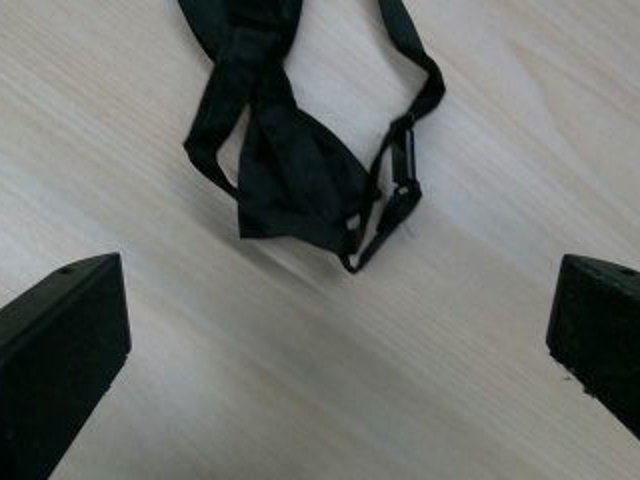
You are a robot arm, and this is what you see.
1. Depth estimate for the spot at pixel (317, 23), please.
Roughly 15.8 cm.
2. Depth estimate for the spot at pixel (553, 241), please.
Roughly 16.6 cm.
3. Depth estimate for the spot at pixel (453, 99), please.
Roughly 16.3 cm.
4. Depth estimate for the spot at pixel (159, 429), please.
Roughly 14.2 cm.
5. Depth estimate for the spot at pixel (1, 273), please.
Roughly 13.8 cm.
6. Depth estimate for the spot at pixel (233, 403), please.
Roughly 14.6 cm.
